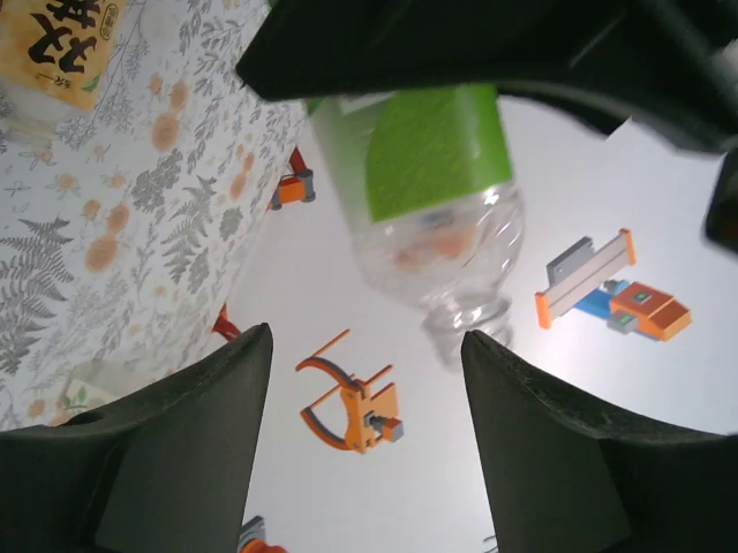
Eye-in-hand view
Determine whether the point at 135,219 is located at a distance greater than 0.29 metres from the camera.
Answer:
yes
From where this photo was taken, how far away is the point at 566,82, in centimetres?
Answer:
The point at 566,82 has a depth from the camera of 10.1 centimetres.
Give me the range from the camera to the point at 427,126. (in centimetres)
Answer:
The point at 427,126 has a depth from the camera of 12.4 centimetres.
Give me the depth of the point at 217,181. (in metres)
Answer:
The point at 217,181 is at a depth of 0.626 metres.
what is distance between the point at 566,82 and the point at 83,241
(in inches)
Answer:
The direct distance between the point at 566,82 and the point at 83,241 works out to 18.7 inches.
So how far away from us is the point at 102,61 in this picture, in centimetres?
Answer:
From the lens, the point at 102,61 is about 31.6 centimetres away.
